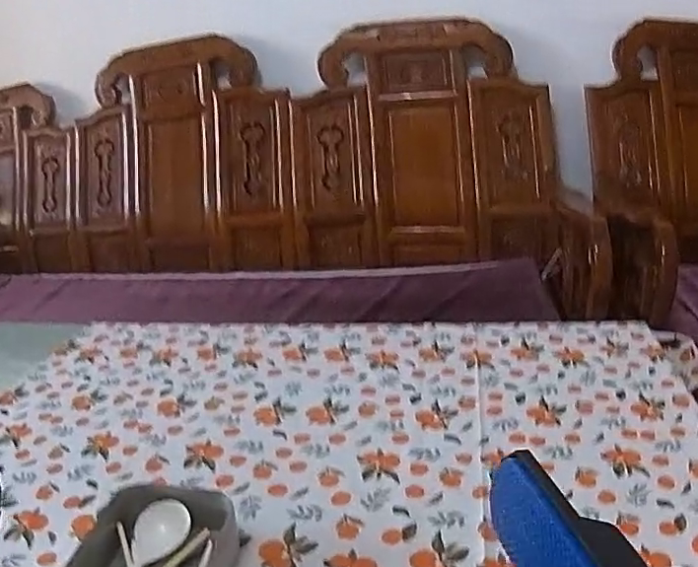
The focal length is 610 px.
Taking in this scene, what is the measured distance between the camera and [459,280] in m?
1.46

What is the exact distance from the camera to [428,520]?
21.98 inches

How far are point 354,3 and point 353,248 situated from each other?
2.231ft

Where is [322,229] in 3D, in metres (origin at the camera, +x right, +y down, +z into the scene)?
(-0.069, -0.146, 1.634)

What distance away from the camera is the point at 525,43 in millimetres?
1509

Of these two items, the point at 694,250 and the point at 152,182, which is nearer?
the point at 694,250

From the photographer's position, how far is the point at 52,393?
0.82 m

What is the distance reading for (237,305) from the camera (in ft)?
4.70

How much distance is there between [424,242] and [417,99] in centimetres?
37.9

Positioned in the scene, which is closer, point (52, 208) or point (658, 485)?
point (658, 485)

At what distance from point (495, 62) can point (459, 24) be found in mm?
137

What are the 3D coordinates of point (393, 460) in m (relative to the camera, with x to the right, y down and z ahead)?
(0.053, 0.194, 0.655)

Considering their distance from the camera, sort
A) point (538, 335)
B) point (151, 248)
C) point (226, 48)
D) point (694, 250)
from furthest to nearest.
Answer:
point (151, 248), point (226, 48), point (694, 250), point (538, 335)

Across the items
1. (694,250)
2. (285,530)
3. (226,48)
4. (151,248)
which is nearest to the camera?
(285,530)

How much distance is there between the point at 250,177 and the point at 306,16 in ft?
1.60

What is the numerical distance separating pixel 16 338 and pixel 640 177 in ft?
5.02

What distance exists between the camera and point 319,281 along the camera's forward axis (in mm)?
1532

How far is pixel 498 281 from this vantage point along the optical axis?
56.12 inches

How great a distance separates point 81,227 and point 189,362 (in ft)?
3.57

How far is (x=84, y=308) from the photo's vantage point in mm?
1479

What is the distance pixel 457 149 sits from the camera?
1.55 m

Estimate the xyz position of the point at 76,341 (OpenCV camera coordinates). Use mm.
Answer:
(-482, 104, 1000)
